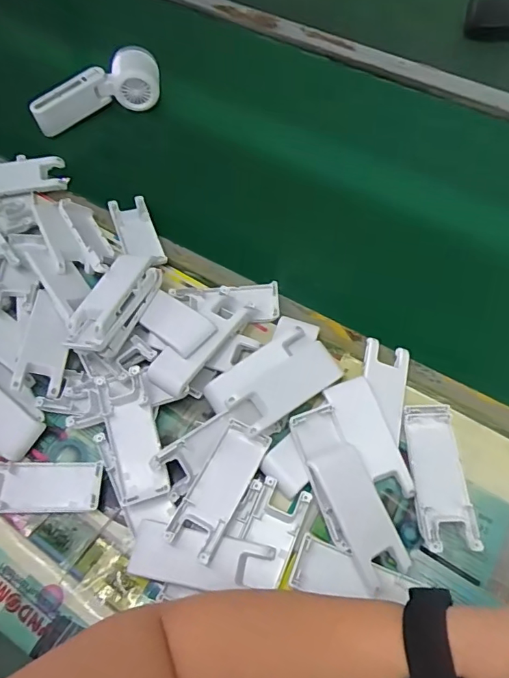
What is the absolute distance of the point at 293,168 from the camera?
2.194 ft

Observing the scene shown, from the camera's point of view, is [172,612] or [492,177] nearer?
[172,612]

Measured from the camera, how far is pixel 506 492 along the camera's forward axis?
39.4 centimetres

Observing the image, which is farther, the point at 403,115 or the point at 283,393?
the point at 403,115

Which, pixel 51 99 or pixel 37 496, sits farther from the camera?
pixel 51 99

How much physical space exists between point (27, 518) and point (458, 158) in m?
0.66

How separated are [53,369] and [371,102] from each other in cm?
55.6

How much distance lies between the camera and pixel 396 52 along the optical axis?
0.72 metres

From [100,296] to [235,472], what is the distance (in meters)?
0.20

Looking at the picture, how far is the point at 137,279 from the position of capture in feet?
1.48

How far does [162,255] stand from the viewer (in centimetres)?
49.4

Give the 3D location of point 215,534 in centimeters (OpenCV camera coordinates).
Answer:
(-2.8, 14.2, 35.5)

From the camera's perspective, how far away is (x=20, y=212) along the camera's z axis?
51.9 centimetres

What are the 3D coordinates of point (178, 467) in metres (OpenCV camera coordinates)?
(-0.060, 0.103, 0.389)

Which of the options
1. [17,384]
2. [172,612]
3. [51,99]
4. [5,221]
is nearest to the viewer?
[172,612]

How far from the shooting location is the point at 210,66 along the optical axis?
714 mm

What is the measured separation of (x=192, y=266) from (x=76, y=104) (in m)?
0.29

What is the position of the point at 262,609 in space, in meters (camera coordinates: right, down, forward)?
(0.005, 0.155, 0.279)

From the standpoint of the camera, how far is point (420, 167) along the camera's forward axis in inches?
26.30

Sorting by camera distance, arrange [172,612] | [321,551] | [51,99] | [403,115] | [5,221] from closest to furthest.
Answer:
1. [172,612]
2. [321,551]
3. [5,221]
4. [51,99]
5. [403,115]

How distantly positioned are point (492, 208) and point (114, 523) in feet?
1.90

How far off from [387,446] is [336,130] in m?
0.47

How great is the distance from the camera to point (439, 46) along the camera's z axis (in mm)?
719
